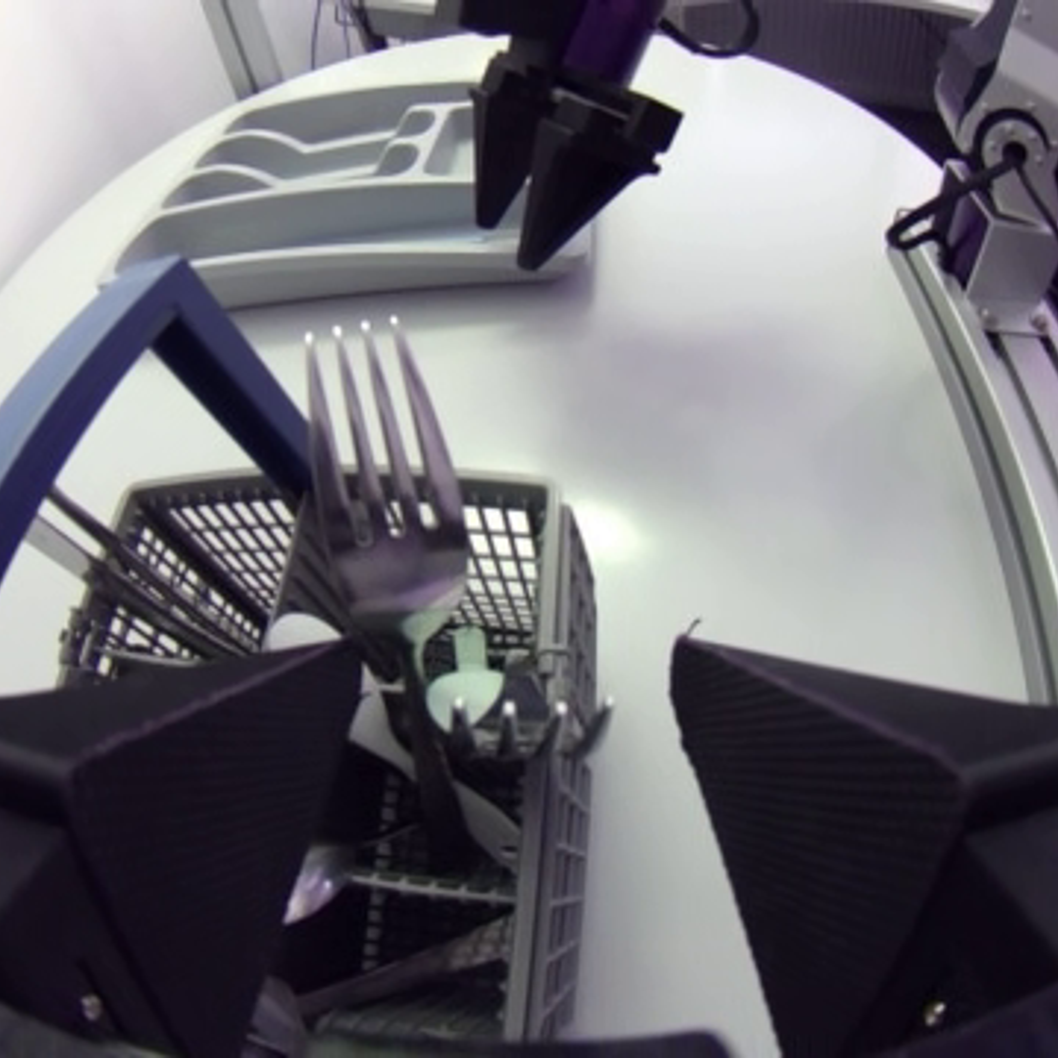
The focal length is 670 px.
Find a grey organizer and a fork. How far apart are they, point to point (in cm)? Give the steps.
Grey organizer: pixel (321, 207), depth ≈ 44.1 cm
Fork: pixel (401, 556), depth ≈ 11.7 cm
Offset across the image ≈ 24.3 cm
Depth offset = 44.1 − 11.7 = 32.4 cm
Total distance = √(offset across the image² + depth offset²) = √(24.3² + 32.4²) = 40.5 cm
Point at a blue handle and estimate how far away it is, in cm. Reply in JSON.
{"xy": [160, 312], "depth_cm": 11.1}
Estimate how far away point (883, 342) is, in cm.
34.5
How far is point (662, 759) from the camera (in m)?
0.241
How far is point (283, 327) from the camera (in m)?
0.424
